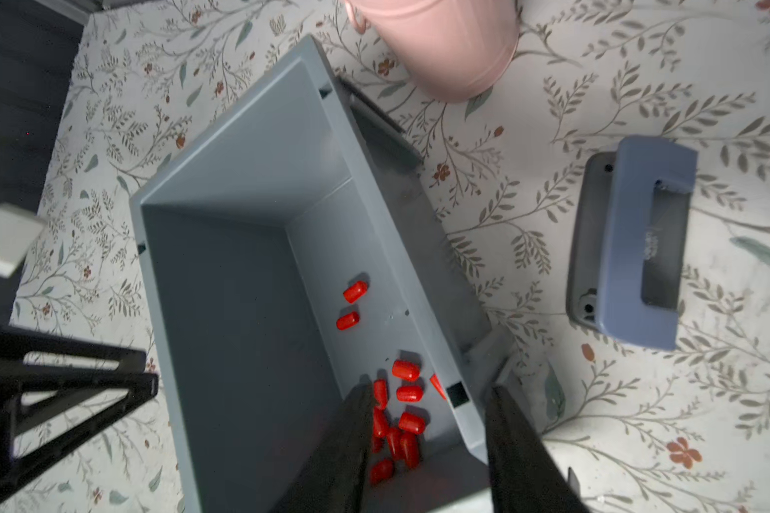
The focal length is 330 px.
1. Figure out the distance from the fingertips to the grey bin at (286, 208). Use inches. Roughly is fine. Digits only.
9
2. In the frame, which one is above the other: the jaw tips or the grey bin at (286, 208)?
the grey bin at (286, 208)
